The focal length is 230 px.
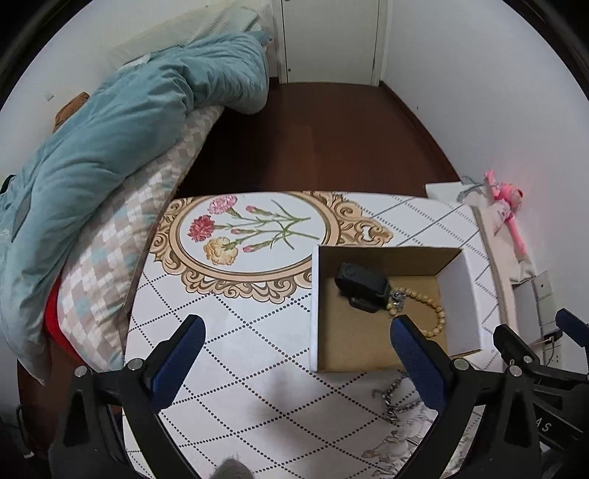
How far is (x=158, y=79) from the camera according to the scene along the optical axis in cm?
30.8

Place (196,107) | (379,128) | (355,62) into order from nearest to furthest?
1. (196,107)
2. (379,128)
3. (355,62)

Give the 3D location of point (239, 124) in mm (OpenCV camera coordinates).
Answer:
(-364, -808, 1263)

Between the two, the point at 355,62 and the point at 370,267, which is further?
the point at 355,62

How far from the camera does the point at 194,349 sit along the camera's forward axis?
92 millimetres

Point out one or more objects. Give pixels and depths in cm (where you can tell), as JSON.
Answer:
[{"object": "teal quilt", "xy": [110, 147]}, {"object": "black watch-like band", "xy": [363, 286]}, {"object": "wooden bead bracelet", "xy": [423, 313]}, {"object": "open cardboard box", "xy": [315, 310], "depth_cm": 18.7}]

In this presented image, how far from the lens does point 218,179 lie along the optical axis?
1003 mm

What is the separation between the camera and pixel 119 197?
33.4 centimetres

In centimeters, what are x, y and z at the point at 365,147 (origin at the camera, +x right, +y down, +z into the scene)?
(37.5, -56.0, 109.6)

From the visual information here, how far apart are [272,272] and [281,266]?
0.014 metres

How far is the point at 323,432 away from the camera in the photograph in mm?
186

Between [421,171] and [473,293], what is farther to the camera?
[421,171]

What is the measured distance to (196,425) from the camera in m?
0.187

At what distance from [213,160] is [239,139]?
8.54 inches

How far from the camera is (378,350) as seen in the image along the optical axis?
0.229 metres

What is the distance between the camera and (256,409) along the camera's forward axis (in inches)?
7.94

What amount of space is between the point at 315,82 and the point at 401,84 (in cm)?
79.1

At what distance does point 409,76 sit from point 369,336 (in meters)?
1.736
